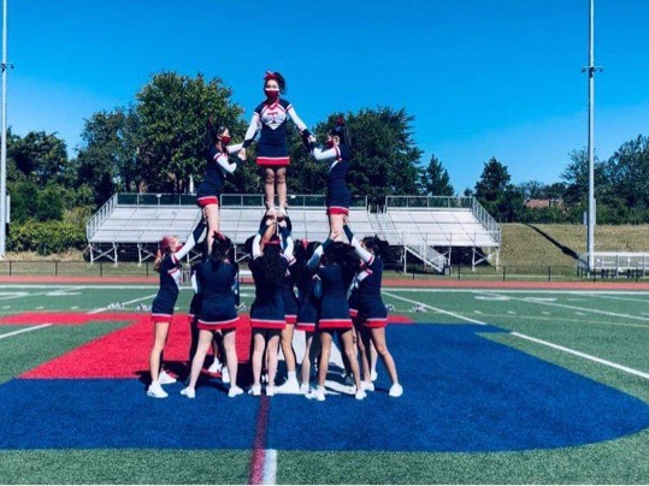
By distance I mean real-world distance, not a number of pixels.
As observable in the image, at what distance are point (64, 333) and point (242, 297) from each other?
40.7ft

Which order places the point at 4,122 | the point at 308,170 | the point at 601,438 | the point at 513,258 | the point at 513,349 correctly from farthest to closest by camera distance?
the point at 308,170 > the point at 513,258 > the point at 4,122 > the point at 513,349 > the point at 601,438

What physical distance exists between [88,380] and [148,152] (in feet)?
181

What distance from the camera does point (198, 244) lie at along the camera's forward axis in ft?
27.6

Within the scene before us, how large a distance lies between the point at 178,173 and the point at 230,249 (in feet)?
171

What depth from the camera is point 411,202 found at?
49.5 m

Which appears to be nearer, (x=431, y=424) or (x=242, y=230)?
(x=431, y=424)

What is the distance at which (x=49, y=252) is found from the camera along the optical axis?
4652cm

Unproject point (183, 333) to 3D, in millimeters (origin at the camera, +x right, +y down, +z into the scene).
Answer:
(-3299, 2127, 13998)

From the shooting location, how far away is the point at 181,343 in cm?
1253

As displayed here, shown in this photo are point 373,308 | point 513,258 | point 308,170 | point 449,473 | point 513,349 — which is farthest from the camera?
point 308,170

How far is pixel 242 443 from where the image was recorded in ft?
19.5

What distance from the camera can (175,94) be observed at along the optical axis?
5830cm

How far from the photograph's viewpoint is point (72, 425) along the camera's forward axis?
636cm

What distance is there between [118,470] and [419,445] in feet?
9.38

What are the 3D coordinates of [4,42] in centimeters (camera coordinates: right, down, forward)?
(-2259, -1414, 4152)

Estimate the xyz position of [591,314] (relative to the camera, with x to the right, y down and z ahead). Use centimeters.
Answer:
(868, 233, 2020)

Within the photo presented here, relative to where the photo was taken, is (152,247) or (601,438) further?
(152,247)

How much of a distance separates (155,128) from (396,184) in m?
25.0

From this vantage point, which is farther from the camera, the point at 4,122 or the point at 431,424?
the point at 4,122

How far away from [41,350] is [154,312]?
476 cm

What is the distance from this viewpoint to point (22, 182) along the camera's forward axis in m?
53.1

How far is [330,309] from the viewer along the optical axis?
25.2ft
